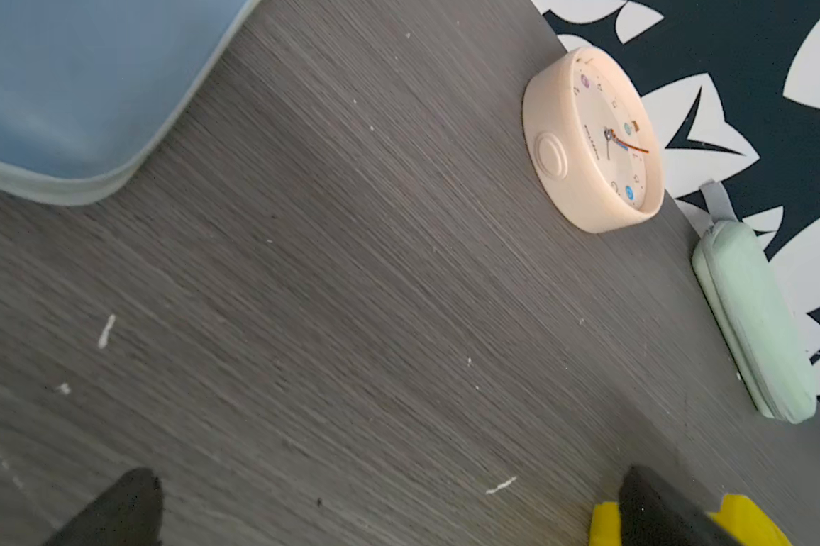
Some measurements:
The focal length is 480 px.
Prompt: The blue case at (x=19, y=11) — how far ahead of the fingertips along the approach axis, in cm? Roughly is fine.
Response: approx. 7 centimeters

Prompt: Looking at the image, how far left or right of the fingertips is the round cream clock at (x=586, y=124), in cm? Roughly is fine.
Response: right: 15 centimeters

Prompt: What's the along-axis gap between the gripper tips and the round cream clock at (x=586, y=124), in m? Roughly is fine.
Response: approx. 0.27 meters

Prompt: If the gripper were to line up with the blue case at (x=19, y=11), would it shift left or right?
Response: left

